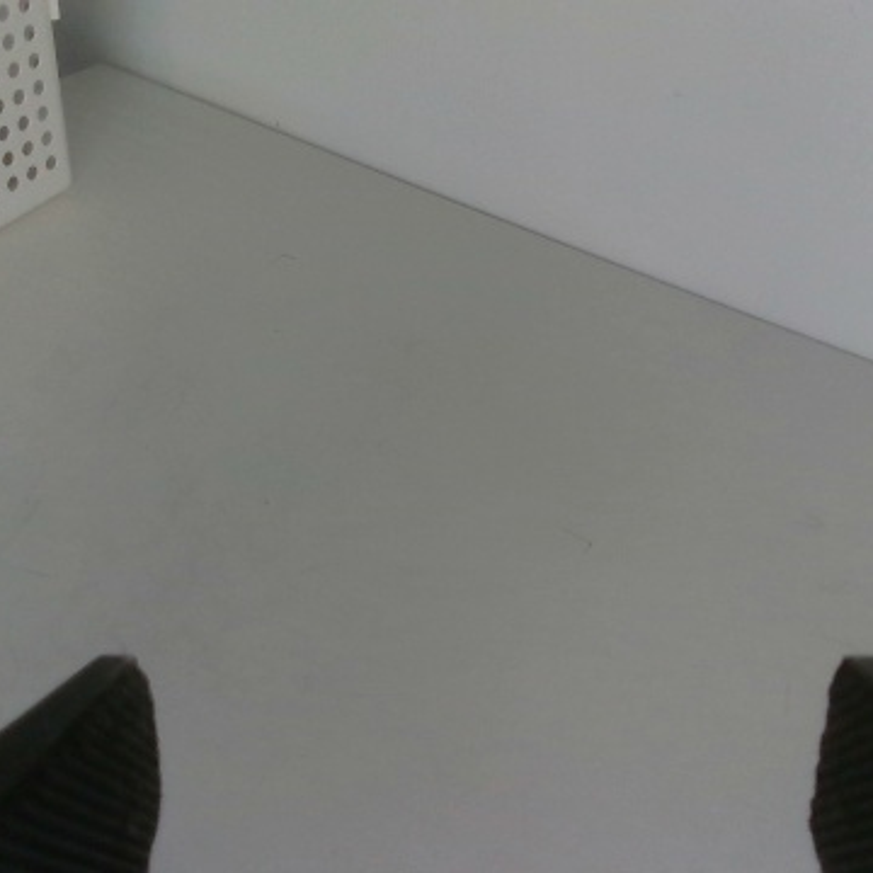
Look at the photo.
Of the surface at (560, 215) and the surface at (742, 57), the surface at (742, 57) is higher.
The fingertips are 10 in off the table.
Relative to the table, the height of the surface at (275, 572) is 0 in.
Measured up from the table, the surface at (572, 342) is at 0 in.
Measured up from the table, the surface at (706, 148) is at 4 in.
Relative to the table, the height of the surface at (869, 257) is 2 in.
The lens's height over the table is 14 in.
